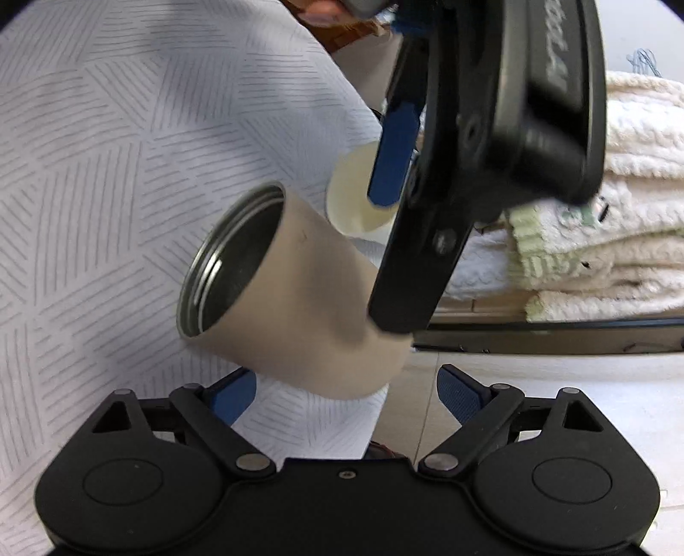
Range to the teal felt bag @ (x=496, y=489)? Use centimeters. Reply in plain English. The camera can't see the teal felt bag from here.
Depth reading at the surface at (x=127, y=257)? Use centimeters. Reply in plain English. I'd say 12.1 cm.
